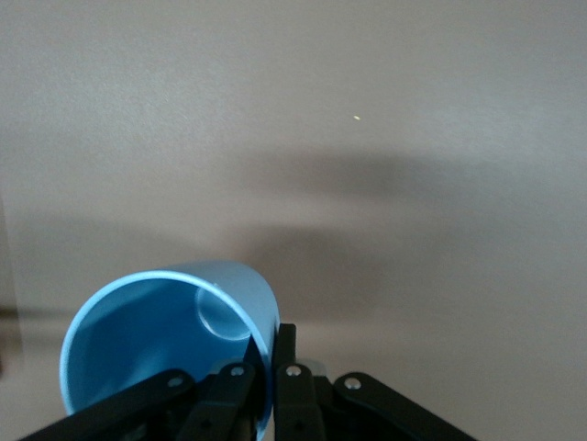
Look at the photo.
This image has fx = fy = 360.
**Please give distance of the spot at pixel (477, 20) from the light-blue cup at (157, 322). Report lengths in inches. Answer in JSON.**
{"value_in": 11.4}

**Is the light-blue cup at (157, 322) more than 20 in from where the picture was taken? Answer in JSON.**
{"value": false}

**how far away is the spot at pixel (185, 414) from the camera in this shot
Report lengths in inches. Answer in JSON.**
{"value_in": 4.3}

